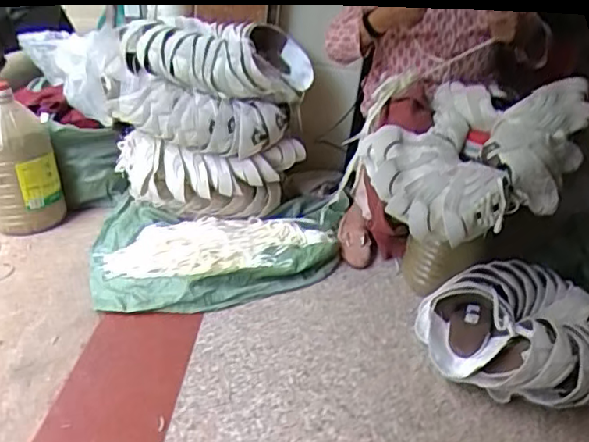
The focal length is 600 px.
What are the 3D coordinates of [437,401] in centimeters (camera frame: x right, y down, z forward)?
(28.1, 35.5, 118.8)

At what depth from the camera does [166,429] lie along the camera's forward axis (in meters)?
1.063

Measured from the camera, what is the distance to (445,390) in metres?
1.215

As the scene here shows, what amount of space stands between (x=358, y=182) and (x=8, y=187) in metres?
1.041

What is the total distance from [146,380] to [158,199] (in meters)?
0.596

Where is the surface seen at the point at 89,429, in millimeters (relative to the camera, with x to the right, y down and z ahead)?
(-358, 363, 1041)

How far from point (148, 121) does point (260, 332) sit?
57.7 cm

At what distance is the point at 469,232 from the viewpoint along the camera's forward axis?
3.939ft

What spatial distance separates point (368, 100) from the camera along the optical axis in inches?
60.40

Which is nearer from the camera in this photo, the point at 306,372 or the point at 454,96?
the point at 306,372

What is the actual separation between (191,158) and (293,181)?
1.328ft

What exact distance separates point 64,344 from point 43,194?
26.32 inches

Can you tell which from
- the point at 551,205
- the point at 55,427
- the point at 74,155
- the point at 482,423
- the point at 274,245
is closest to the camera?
the point at 55,427

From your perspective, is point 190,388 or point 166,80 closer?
point 190,388

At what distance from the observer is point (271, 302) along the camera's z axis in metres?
1.401

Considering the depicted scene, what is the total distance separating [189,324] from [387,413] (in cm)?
45.7

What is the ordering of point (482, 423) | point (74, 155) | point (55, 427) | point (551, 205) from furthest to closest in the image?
point (74, 155) → point (551, 205) → point (482, 423) → point (55, 427)

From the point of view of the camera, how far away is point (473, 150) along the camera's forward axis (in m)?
1.322

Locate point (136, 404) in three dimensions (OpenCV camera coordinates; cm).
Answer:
(-29.1, 33.8, 110.2)

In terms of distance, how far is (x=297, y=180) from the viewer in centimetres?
178.6

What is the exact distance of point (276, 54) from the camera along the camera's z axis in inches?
58.19

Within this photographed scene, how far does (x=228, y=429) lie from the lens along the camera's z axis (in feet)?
3.557

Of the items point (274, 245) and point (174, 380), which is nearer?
point (174, 380)
